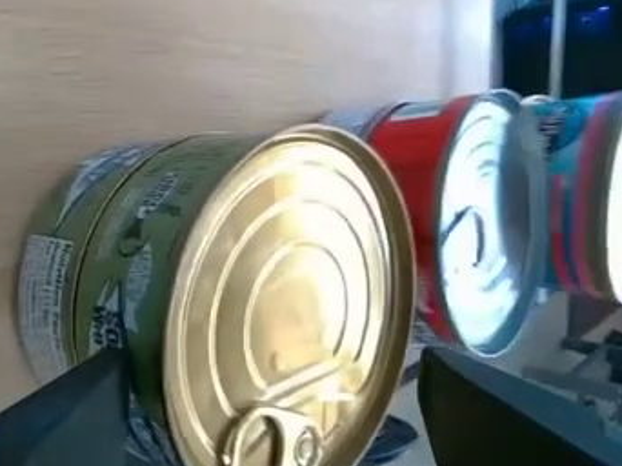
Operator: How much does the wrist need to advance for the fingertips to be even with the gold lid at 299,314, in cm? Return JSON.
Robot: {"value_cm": 2.5}
